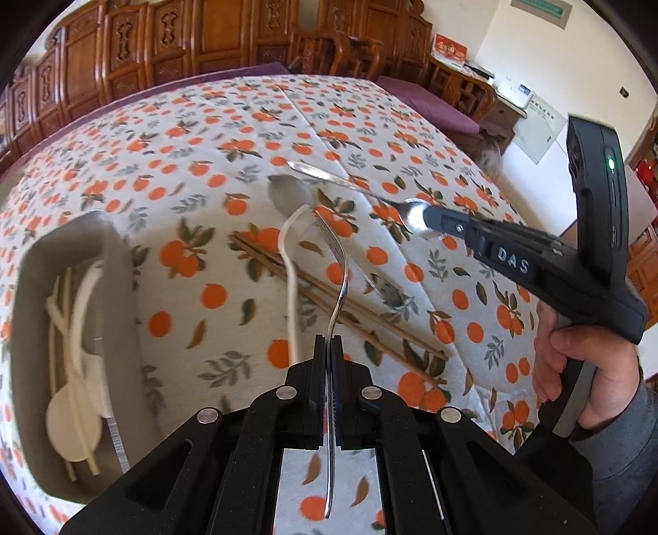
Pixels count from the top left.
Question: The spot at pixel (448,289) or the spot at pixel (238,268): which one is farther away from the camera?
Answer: The spot at pixel (448,289).

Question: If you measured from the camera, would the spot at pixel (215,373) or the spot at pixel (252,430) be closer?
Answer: The spot at pixel (252,430).

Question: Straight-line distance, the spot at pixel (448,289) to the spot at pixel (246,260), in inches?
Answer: ~7 in.

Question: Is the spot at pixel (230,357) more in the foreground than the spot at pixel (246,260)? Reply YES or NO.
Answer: YES.

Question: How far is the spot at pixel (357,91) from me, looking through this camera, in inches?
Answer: ~19 in.

